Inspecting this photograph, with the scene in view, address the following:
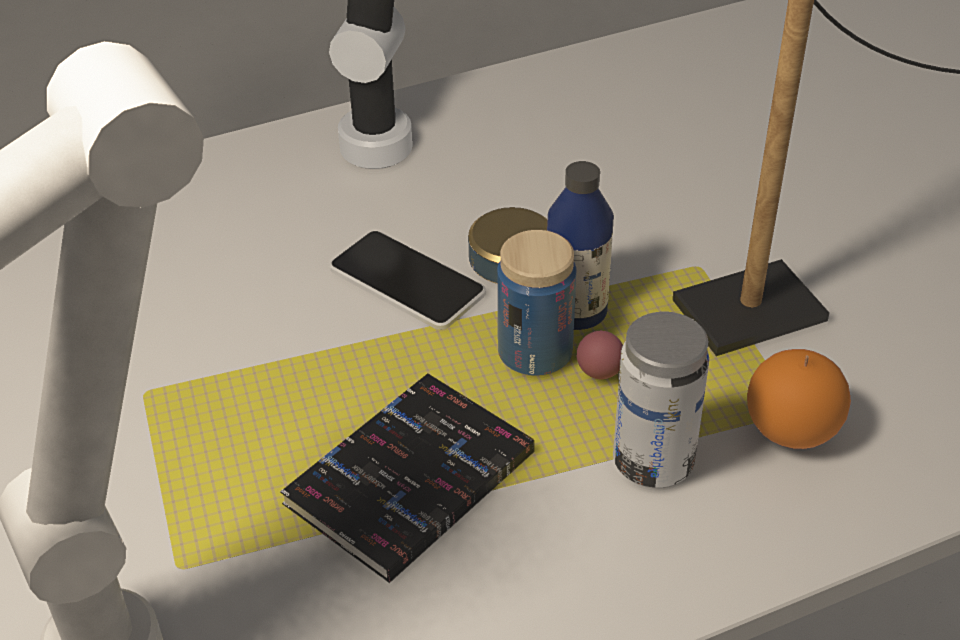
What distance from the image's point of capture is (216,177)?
4.685 ft

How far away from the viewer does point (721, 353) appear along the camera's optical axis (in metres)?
1.219

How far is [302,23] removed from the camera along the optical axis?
10.943 feet

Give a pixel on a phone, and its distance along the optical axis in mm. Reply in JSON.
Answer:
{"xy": [408, 279], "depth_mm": 1292}

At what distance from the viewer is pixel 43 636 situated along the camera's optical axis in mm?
973

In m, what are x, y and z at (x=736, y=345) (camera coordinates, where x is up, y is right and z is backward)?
(-0.023, 0.231, -1.220)

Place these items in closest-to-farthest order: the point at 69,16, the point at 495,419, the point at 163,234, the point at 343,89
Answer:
1. the point at 495,419
2. the point at 163,234
3. the point at 343,89
4. the point at 69,16

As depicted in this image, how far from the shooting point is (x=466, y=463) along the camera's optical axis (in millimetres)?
1112

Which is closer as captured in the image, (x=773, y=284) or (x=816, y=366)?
(x=816, y=366)

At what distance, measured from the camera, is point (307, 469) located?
110.9 cm

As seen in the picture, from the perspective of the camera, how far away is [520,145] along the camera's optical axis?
1463 mm

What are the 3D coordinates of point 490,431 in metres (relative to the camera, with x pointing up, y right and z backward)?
(-0.094, 0.009, -1.138)

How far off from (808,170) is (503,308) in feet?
1.444

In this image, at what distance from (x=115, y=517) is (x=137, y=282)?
1.237 ft

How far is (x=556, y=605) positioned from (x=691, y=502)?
0.151 m

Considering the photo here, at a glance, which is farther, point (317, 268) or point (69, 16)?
point (69, 16)

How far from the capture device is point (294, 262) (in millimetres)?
1325

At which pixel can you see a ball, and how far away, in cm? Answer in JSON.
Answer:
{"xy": [600, 354], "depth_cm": 117.3}

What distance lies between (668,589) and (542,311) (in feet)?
0.842
